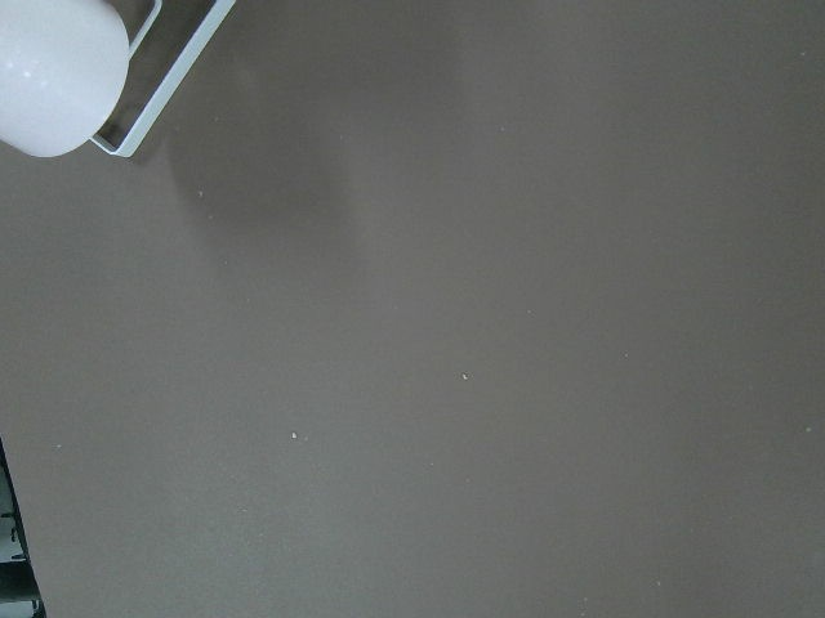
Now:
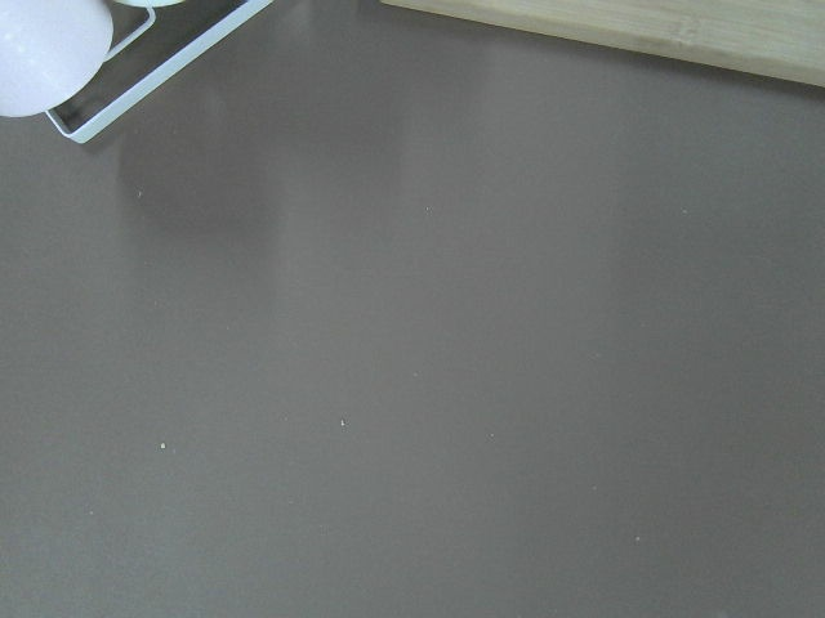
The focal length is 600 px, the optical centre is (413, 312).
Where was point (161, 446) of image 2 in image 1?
[293, 435]
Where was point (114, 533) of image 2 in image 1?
[270, 524]
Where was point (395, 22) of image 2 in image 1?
out of view
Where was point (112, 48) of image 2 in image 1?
[131, 47]
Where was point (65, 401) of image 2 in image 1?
[190, 413]
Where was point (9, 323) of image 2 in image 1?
[118, 352]
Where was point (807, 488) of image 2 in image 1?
out of view
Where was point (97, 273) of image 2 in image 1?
[183, 284]
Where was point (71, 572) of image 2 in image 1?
[242, 566]
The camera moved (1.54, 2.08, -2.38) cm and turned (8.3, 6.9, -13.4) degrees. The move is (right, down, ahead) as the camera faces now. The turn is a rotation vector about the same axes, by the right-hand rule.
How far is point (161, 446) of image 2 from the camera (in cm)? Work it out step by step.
In image 1: (293, 435)
Lens distortion: small
Without the rotation = (293, 435) rotated by (-8.3, -6.9, 13.4) degrees = (172, 492)
Disparity in y = 492 - 446 = 46 px
Pixels from centre = 492 - 312 = 180 px
Depth = (focal length × move down - pixels from centre × move ahead) / disparity = (600 × 2.08 - 180 × (-2.38)) / 46 = (1248 - (-428.4)) / 46 = 1676.4 / 46 = 36.4 cm
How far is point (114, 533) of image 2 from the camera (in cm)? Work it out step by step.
In image 1: (270, 524)
Lens distortion: small
Without the rotation = (270, 524) rotated by (-8.3, -6.9, 13.4) degrees = (118, 586)
Disparity in y = 586 - 533 = 53 px
Pixels from centre = 586 - 312 = 274 px
Depth = (focal length × move down - pixels from centre × move ahead) / disparity = (600 × 2.08 - 274 × (-2.38)) / 53 = (1248 - (-652.12)) / 53 = 1900.12 / 53 = 35.9 cm
